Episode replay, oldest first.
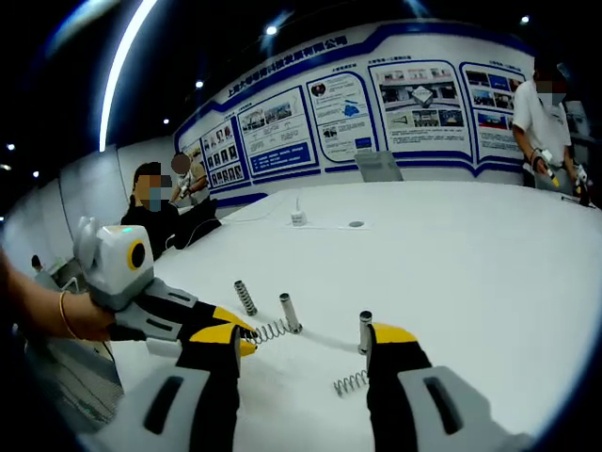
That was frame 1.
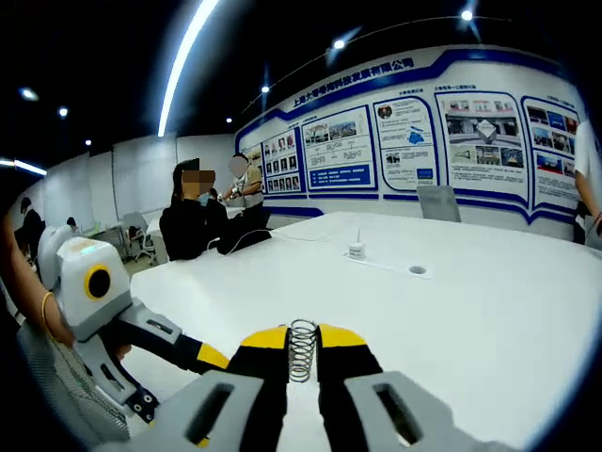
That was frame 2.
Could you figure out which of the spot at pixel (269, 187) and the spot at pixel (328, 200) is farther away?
Looks like the spot at pixel (269, 187).

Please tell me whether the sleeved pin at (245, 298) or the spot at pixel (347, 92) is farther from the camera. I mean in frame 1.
The spot at pixel (347, 92), by depth.

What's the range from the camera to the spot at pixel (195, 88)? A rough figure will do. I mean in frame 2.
Estimated at 2.3 m.

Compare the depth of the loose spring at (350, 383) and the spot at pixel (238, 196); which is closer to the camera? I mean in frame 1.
It looks like the loose spring at (350, 383) is nearer.

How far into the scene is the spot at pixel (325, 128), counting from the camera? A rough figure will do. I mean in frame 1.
That's 2.1 m.

